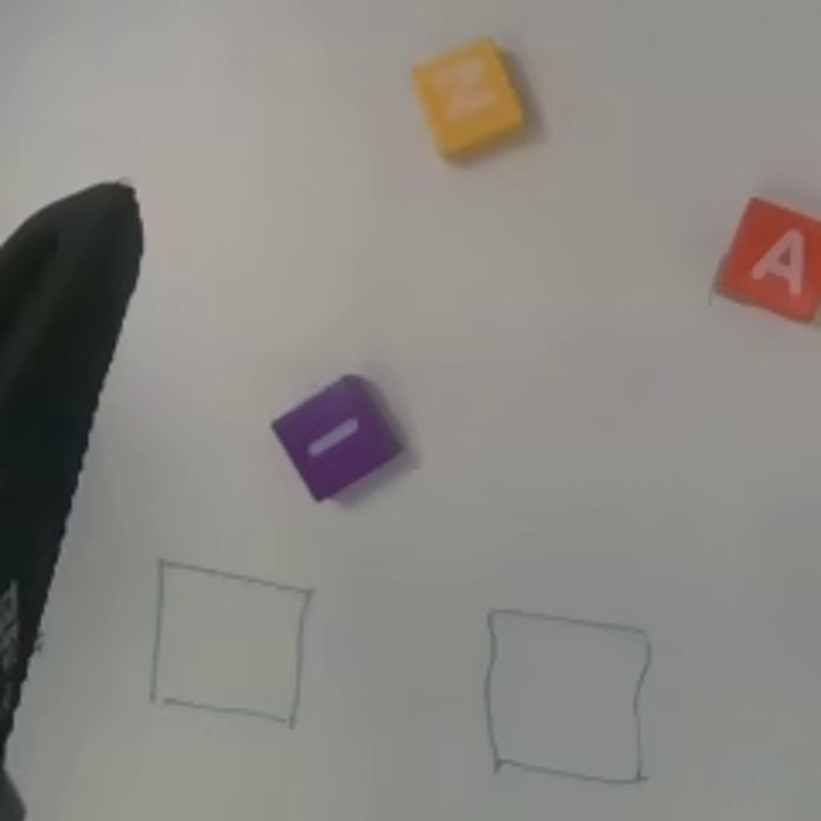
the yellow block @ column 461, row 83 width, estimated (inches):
1.1
